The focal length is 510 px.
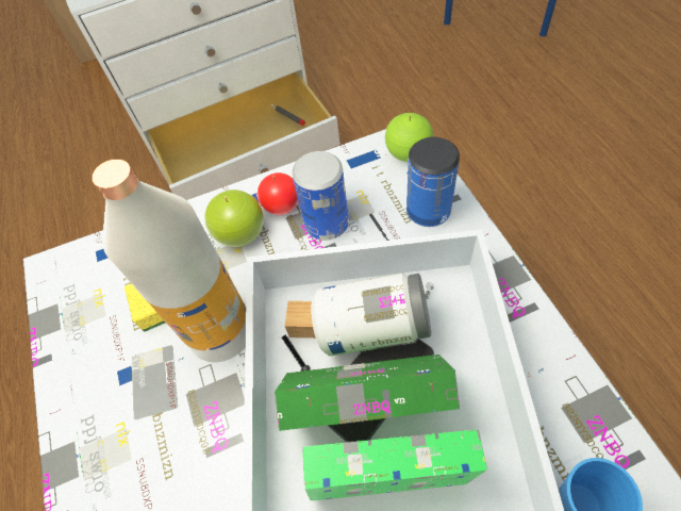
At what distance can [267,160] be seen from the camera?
57.88 inches

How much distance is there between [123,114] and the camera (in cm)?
191.9

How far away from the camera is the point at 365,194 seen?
78.1 centimetres

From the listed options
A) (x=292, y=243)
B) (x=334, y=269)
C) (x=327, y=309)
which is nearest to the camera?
(x=327, y=309)

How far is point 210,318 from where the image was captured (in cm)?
56.4

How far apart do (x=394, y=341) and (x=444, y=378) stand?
0.276ft

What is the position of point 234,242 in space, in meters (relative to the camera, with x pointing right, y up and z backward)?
(-0.146, 0.019, -0.708)

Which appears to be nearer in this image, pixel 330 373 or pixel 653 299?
pixel 330 373

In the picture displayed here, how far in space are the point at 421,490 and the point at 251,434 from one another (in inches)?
7.68

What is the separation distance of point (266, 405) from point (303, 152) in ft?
3.356

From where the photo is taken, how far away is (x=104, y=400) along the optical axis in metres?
0.641

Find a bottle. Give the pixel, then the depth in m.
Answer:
(171, 262), 0.465 m

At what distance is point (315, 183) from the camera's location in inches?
25.24

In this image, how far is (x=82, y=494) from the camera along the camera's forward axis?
58.4cm

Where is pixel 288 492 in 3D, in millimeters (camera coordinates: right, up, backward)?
(-57, -261, -563)

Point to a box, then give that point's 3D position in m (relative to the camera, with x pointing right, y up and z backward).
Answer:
(392, 464), at (0.048, -0.196, -0.476)

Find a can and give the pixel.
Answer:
(431, 180)

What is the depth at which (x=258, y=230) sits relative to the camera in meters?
0.719

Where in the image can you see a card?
(153, 382)

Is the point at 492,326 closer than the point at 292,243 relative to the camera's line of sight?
Yes
